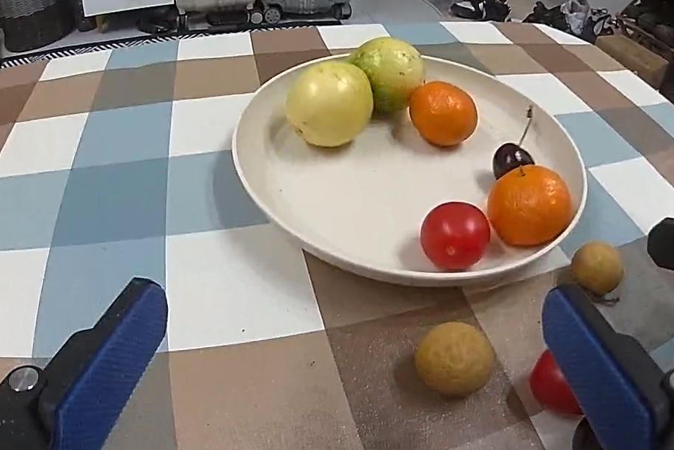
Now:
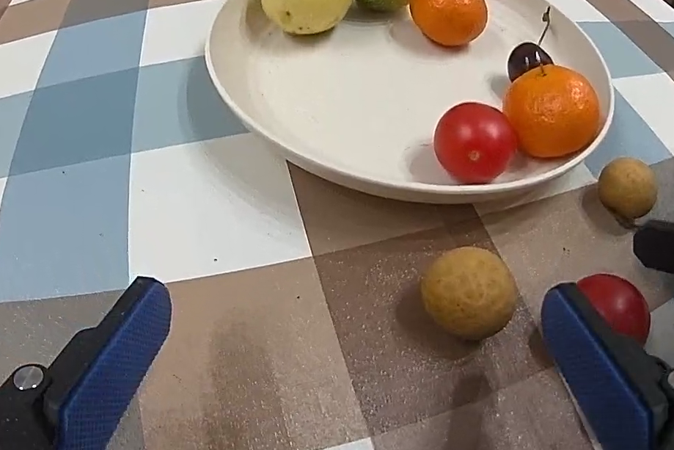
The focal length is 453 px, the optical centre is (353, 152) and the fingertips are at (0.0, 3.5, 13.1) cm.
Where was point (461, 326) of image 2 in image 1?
[446, 385]
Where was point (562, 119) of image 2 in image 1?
[536, 213]
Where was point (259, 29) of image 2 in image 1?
[277, 130]
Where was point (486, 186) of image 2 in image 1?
[467, 273]
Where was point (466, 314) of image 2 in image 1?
[450, 375]
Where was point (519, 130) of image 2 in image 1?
[499, 223]
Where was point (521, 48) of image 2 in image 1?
[504, 148]
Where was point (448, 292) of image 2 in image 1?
[436, 358]
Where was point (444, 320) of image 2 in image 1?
[432, 380]
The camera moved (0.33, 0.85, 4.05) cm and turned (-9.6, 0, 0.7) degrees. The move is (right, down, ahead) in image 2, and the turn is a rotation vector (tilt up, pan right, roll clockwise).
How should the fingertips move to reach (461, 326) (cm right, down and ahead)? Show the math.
Same point in image 1: (446, 385)
Lens distortion: too large to triangulate
Depth ≈ 14.7 cm
Right of the camera ≈ 3.8 cm
Down from the camera ≈ 6.1 cm
Offset = (right, down, depth) - fingertips = (3.8, 6.1, 14.7) - (0.0, 3.5, 13.1) = (3.8, 2.6, 1.6) cm
Is that point where the fingertips would close? no
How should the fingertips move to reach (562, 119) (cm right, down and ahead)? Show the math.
Same point in image 1: (536, 213)
Lens distortion: too large to triangulate
Depth ≈ 20.1 cm
Right of the camera ≈ 10.1 cm
Down from the camera ≈ -1.6 cm
Offset = (right, down, depth) - fingertips = (10.1, -1.6, 20.1) - (0.0, 3.5, 13.1) = (10.1, -5.1, 7.0) cm
Is that point where the fingertips would close? no
